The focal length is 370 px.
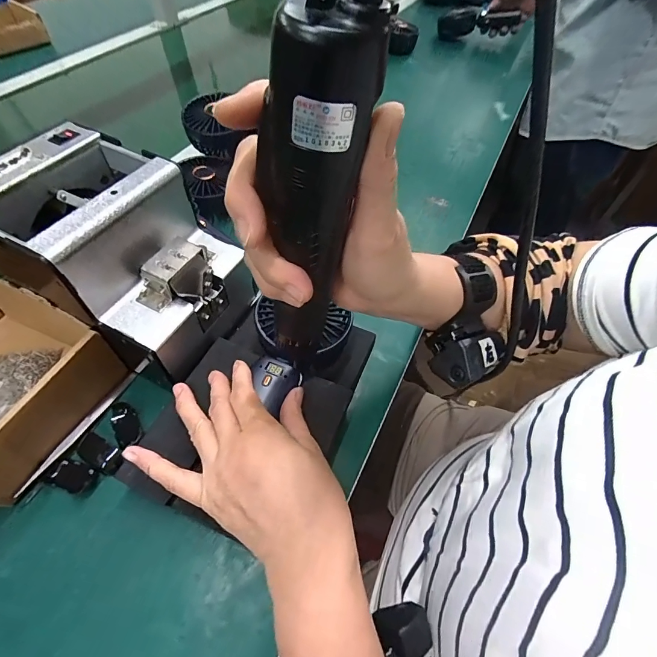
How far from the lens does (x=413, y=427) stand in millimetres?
507

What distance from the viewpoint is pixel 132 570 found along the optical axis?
0.265 metres

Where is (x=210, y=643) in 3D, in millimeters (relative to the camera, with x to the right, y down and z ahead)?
(-78, 208, 244)

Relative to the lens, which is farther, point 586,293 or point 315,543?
point 586,293

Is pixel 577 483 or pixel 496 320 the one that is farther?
pixel 496 320

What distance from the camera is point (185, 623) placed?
0.816 feet

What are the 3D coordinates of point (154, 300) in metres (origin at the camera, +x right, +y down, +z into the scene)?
(-0.140, -0.023, 0.297)

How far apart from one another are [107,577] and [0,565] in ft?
0.255

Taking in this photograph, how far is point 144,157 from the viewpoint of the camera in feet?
1.005

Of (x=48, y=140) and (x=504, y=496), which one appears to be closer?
(x=504, y=496)

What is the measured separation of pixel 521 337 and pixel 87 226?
1.108 ft

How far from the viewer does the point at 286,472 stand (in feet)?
0.730

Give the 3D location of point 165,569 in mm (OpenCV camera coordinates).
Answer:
(-118, 174, 266)

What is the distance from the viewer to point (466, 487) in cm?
29.6

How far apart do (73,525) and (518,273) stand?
1.286ft

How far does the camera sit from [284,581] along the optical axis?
0.690ft

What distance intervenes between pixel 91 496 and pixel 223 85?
45.09 inches

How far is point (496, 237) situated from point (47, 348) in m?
0.432

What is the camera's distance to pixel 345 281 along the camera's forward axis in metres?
0.215

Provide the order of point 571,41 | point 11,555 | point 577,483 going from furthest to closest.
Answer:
point 571,41 → point 11,555 → point 577,483

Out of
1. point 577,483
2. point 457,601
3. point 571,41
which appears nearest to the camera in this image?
point 577,483

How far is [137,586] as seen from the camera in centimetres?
26.0

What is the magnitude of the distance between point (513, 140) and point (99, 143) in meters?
0.673
